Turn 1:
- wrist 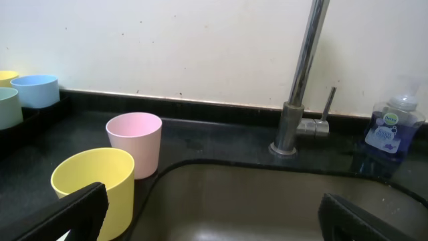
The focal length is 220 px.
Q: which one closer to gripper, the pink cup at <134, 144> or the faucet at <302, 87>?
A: the pink cup
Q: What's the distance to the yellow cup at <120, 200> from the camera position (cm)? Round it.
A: 22 centimetres
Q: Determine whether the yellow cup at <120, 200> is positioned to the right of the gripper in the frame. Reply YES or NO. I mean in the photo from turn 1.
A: NO
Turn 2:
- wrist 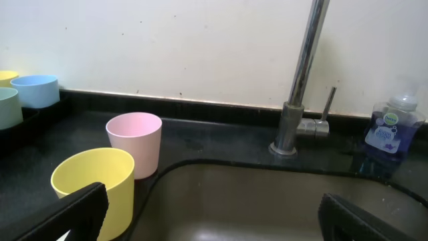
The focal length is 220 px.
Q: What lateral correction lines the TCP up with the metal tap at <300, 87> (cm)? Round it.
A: right by 14 centimetres
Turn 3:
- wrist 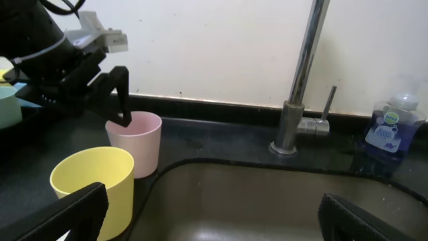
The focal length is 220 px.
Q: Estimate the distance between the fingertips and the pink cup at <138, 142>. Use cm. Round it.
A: 22 centimetres
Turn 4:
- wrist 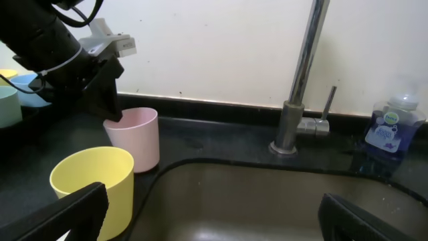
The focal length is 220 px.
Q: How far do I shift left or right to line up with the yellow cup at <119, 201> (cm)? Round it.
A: left by 10 centimetres
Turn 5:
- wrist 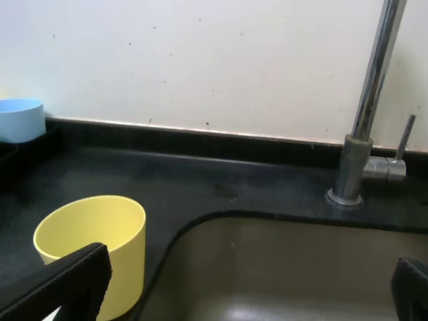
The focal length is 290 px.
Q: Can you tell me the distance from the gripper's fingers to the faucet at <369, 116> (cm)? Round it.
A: 33 centimetres
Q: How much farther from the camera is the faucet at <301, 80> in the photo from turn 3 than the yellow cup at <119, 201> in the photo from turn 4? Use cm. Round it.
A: 15 centimetres
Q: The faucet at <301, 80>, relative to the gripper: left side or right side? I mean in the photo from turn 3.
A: right
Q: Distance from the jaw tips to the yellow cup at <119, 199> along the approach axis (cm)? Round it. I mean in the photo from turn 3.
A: 8 centimetres
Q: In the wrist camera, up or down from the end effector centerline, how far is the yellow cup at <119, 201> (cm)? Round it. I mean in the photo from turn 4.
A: down by 10 centimetres
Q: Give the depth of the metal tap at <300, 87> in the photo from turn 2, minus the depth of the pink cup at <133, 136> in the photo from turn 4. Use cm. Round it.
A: 8 centimetres
